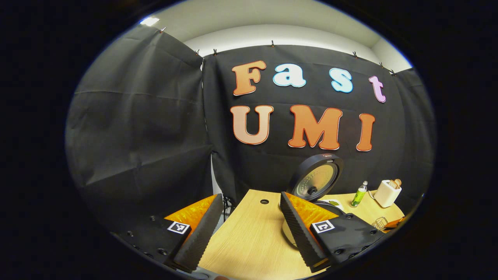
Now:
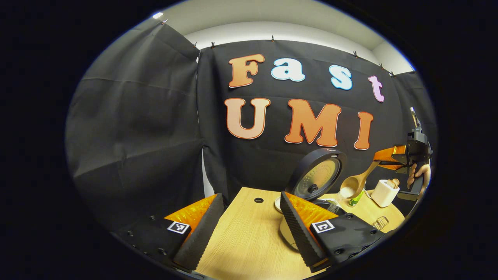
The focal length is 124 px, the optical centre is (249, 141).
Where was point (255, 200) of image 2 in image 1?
[261, 201]
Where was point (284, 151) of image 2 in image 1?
[288, 155]
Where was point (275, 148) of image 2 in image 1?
[279, 153]
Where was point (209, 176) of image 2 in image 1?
[218, 180]
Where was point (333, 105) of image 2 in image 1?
[334, 109]
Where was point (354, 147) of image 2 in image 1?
[356, 149]
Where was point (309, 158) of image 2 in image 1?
[307, 163]
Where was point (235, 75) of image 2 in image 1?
[239, 83]
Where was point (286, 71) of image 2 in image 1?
[287, 77]
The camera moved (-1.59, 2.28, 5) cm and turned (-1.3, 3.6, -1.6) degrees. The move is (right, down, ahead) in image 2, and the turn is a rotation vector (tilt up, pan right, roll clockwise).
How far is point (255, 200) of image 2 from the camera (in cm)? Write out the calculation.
Same point in image 1: (261, 201)
Lens distortion: too large to triangulate
Depth ≈ 69.6 cm
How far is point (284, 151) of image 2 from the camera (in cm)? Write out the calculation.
Same point in image 1: (288, 155)
Lens distortion: small
Without the rotation = (288, 155) rotated by (1.3, -3.6, 1.6) degrees = (279, 153)
Shift in x = 279 − 284 = -5 px, too small to triangulate
Depth ≈ 80.3 cm
